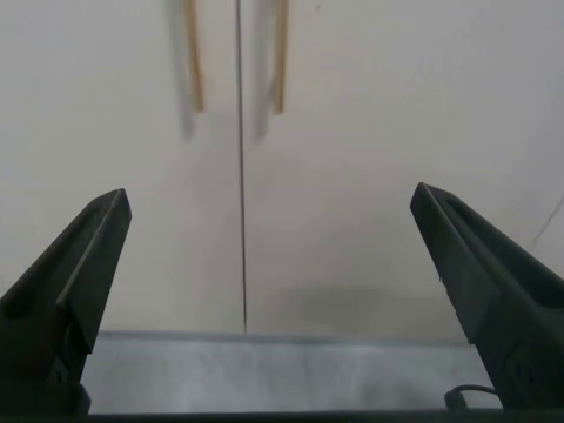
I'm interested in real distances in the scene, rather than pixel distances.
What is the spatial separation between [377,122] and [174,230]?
0.983 ft

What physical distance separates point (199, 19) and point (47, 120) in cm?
20.6

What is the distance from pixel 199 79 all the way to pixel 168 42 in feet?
0.15

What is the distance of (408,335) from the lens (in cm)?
74.8

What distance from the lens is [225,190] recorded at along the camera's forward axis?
19.19 inches

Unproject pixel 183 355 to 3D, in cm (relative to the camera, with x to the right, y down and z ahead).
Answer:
(-21.2, 31.1, 80.5)

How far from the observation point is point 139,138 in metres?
0.43

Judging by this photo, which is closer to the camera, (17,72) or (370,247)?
(17,72)

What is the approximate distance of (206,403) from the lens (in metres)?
0.74

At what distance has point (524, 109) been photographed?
0.44 m

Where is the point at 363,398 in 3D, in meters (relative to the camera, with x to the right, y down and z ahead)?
(0.161, 0.373, 0.769)

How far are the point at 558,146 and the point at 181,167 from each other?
44.8 cm

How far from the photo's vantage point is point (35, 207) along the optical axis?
1.574ft

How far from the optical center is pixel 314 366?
2.669 feet

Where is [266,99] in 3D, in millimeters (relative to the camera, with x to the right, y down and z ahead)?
(-17, -120, 412)

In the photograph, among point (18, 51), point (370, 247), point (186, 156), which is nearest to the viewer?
point (18, 51)

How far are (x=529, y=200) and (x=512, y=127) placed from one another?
128 mm

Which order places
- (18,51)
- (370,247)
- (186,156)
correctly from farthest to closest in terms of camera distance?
(370,247), (186,156), (18,51)

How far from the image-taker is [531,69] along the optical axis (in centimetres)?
41.3

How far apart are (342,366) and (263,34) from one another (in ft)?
2.25

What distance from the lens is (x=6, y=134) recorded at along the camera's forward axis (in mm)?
409

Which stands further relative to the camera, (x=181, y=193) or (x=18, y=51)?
(x=181, y=193)
